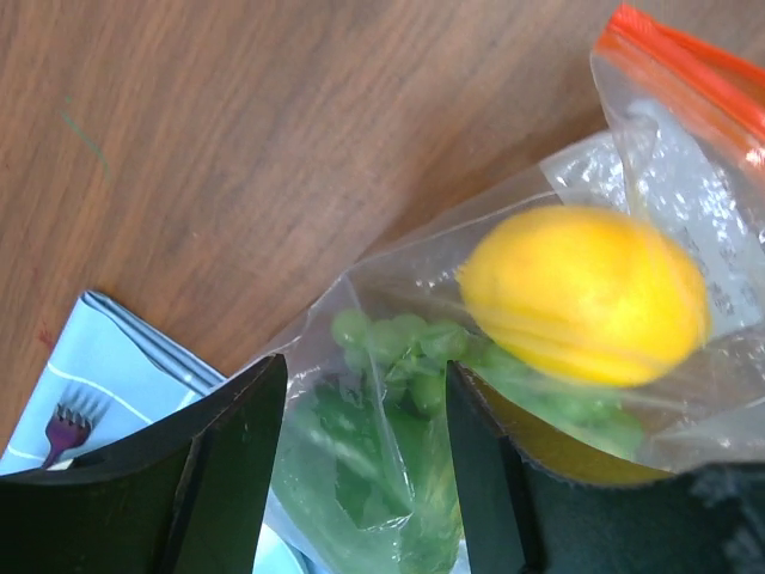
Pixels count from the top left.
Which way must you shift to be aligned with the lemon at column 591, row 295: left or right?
right
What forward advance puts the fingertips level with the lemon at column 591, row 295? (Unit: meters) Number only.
0.019
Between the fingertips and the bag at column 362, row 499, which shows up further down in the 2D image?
the bag at column 362, row 499
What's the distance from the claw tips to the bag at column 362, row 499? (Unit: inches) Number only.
3.1
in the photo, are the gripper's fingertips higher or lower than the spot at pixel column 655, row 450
higher
